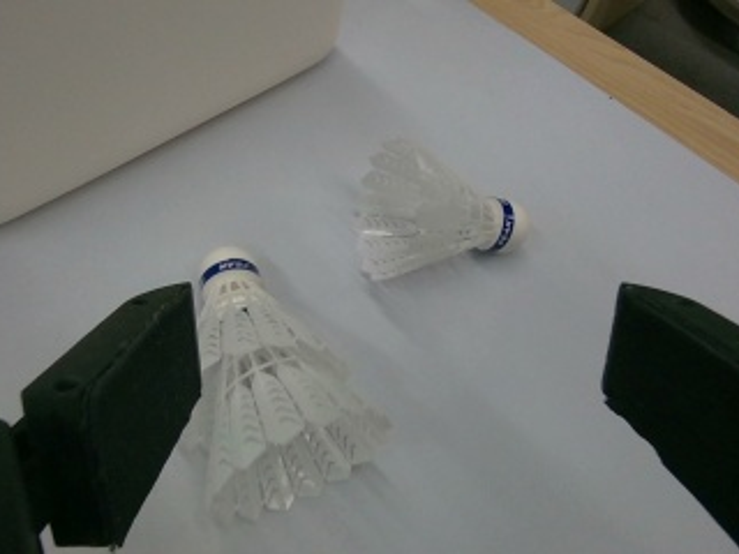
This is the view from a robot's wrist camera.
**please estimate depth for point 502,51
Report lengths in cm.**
34.2 centimeters

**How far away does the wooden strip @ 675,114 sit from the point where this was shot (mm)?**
367 millimeters

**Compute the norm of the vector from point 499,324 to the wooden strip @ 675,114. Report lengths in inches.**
9.9 inches

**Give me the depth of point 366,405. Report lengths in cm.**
20.5 centimeters

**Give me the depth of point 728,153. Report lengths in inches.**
13.9 inches

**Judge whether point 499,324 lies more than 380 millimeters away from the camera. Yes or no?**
No

